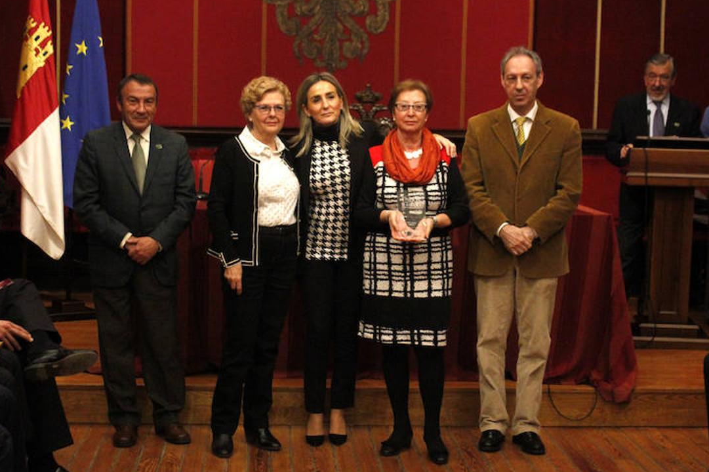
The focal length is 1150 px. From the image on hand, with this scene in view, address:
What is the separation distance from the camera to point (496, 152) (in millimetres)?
4854

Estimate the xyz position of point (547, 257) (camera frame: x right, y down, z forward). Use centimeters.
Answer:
(81, 9, 484)

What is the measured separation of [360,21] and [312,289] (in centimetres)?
324

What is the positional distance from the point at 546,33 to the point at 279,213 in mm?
3919

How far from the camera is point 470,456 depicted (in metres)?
4.89

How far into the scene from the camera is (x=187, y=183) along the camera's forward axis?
4903mm

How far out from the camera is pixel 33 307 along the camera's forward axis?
4322mm

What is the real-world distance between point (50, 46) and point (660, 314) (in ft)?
11.7

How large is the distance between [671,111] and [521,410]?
2299 mm

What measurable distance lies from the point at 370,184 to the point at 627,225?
7.73 feet

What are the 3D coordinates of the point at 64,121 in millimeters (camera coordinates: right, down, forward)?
(-1575, -622, 6223)

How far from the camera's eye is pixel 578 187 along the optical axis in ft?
15.9

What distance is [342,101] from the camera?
186 inches

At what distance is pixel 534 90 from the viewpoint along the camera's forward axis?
4.84 metres

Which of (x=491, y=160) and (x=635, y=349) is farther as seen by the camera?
(x=635, y=349)

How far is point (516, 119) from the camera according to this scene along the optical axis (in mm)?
4864

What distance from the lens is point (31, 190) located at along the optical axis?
231 inches

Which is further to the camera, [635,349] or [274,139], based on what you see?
[635,349]

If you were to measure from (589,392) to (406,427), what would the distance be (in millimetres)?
974

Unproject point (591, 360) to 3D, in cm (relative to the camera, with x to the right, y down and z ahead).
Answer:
(112, 59, 544)
